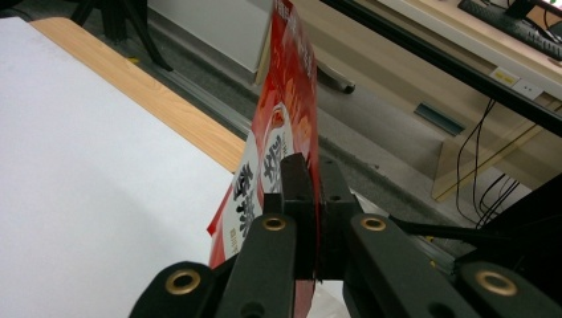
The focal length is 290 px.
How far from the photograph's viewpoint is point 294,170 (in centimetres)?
9.6

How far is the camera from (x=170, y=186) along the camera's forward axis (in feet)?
1.370

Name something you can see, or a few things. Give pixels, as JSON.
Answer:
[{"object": "red packet", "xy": [292, 100]}]

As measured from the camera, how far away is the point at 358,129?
1669 millimetres

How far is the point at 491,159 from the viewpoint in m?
1.236

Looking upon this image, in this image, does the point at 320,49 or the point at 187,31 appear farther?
the point at 187,31

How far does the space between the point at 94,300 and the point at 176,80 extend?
137.6 centimetres

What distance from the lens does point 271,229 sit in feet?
0.228

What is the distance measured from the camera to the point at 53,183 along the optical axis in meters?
0.372

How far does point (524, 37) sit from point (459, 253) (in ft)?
3.032

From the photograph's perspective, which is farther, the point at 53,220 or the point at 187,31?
the point at 187,31

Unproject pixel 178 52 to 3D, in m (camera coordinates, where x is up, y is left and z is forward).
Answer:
(0.620, 0.595, 1.672)

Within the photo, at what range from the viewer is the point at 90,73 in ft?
1.680

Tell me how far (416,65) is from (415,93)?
0.123 m

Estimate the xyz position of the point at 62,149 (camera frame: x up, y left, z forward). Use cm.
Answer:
(1.4, 30.8, 40.5)

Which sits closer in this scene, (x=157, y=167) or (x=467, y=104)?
(x=157, y=167)

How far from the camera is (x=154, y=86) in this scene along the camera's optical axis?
0.565 meters

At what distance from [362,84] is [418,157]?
62.0cm
